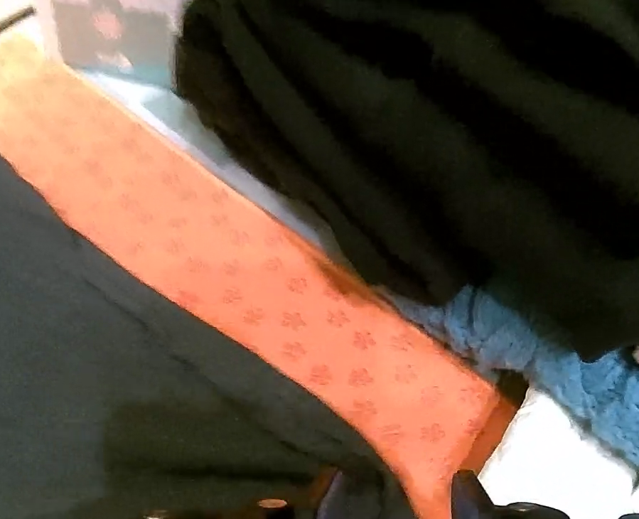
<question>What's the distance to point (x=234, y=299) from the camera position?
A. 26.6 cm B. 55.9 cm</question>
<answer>A</answer>
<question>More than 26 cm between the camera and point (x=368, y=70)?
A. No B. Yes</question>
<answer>A</answer>
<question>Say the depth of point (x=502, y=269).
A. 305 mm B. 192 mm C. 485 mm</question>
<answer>B</answer>
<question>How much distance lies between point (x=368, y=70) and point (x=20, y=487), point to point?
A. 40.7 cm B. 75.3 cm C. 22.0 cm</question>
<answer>C</answer>
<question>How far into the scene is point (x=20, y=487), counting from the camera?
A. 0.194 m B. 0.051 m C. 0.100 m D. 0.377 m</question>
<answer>A</answer>
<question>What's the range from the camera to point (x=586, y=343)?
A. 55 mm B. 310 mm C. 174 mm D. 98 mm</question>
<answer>C</answer>
